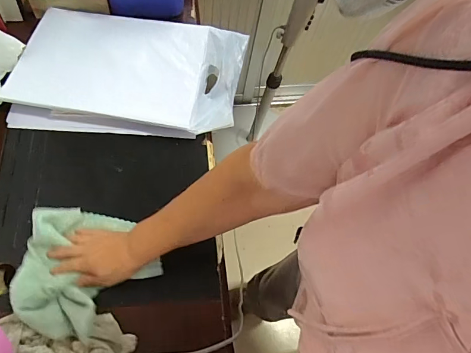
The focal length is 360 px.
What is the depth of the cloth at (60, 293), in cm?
55.6
